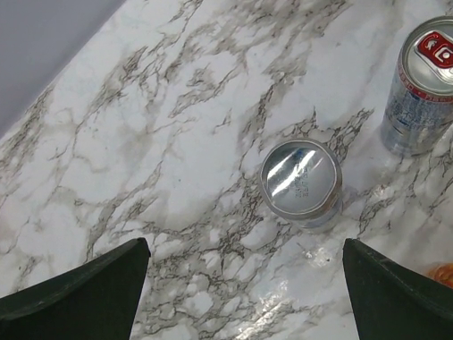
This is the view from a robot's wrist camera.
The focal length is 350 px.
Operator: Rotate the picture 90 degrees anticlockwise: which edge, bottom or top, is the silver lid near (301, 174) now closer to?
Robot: top
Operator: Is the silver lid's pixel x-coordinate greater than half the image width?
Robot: yes
